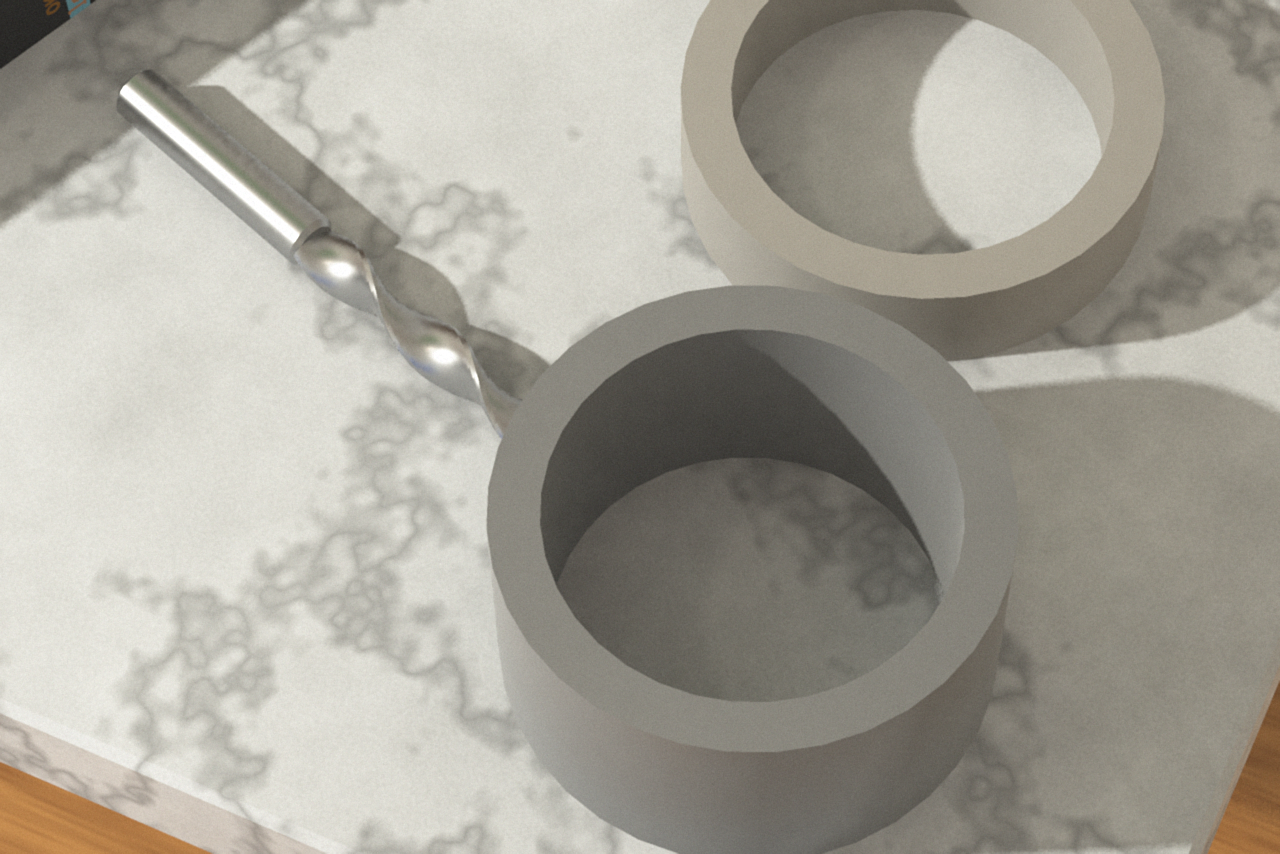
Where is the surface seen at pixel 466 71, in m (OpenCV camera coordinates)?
(-0.036, -0.074, 0.778)

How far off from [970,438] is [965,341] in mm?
61

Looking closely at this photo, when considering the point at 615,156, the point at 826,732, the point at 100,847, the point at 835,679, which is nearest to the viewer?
the point at 826,732

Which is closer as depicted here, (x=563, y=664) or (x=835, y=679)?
(x=563, y=664)

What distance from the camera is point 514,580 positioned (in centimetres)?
66.5

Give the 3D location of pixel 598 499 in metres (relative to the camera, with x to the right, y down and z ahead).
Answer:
(-0.008, 0.014, 0.719)

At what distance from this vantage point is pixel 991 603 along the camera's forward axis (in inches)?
26.03

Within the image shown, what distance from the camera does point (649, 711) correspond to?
651 mm

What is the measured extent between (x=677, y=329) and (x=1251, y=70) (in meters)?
0.157

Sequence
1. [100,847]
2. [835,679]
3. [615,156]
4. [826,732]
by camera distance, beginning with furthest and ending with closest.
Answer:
1. [100,847]
2. [615,156]
3. [835,679]
4. [826,732]

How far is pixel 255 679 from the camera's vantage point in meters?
0.709

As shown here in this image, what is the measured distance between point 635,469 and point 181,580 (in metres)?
0.090

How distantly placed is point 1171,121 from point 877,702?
0.175 m

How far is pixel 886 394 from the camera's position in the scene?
0.691 m

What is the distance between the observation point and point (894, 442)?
2.306 feet

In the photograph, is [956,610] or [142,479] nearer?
[956,610]

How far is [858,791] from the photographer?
671 mm

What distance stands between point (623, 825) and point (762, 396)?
3.38 inches

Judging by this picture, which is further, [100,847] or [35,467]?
[100,847]

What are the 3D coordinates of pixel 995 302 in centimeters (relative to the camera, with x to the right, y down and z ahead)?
(6.9, -2.4, 72.6)

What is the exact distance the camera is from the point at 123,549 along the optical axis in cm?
72.3

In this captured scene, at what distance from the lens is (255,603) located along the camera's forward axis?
71.7cm
